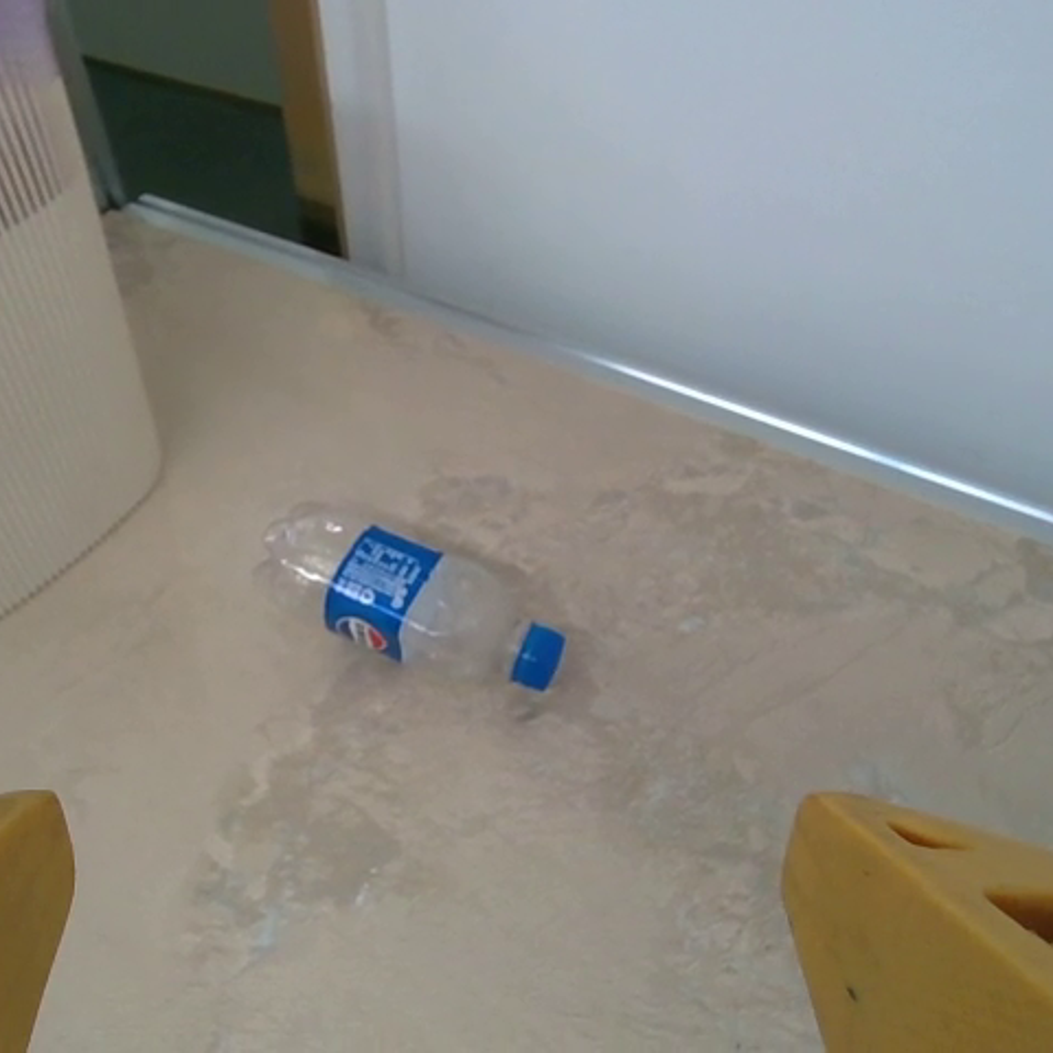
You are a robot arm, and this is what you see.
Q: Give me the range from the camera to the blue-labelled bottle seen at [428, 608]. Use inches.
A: From where the picture was taken, the blue-labelled bottle seen at [428, 608] is about 16.4 in away.
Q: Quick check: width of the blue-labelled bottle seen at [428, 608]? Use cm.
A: To grasp the blue-labelled bottle seen at [428, 608], the gripper must open about 5.8 cm.
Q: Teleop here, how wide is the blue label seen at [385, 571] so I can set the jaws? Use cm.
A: In reality, the blue label seen at [385, 571] is 3.9 cm wide.
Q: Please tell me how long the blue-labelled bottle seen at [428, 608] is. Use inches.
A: From one end to the other, the blue-labelled bottle seen at [428, 608] is roughly 6.3 in.
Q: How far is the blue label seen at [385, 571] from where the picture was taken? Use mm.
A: Looking through the camera, the blue label seen at [385, 571] is about 422 mm away.
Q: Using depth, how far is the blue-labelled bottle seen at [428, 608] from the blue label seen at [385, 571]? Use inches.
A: The direct distance between the blue-labelled bottle seen at [428, 608] and the blue label seen at [385, 571] works out to 1.1 in.
